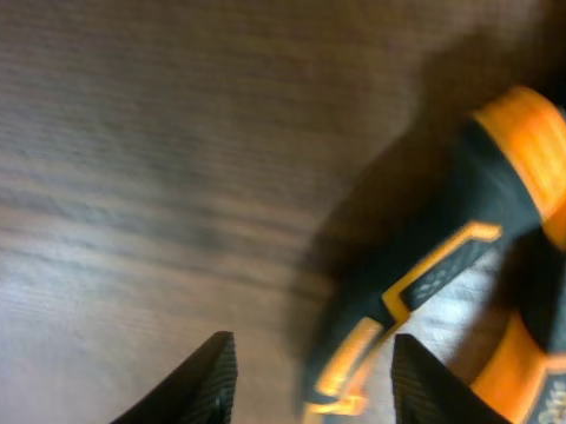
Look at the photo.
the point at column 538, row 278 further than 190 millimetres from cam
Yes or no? No.
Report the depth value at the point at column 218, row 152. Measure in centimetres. Roughly 9.8 centimetres from the viewpoint.
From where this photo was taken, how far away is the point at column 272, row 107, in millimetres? It's about 90 millimetres away.
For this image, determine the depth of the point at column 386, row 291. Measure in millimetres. About 88 millimetres.
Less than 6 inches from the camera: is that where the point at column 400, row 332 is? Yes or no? Yes.
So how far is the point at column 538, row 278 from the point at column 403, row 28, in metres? approx 0.062 metres
